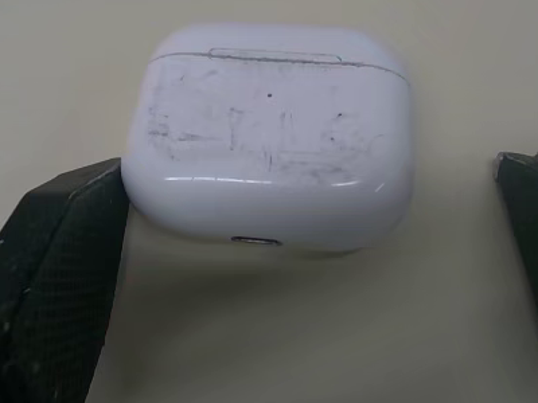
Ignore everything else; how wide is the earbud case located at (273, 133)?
Roughly 4.8 cm.
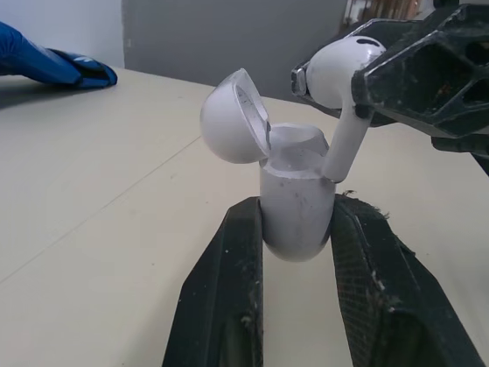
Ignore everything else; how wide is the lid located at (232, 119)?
Roughly 1.8 cm.
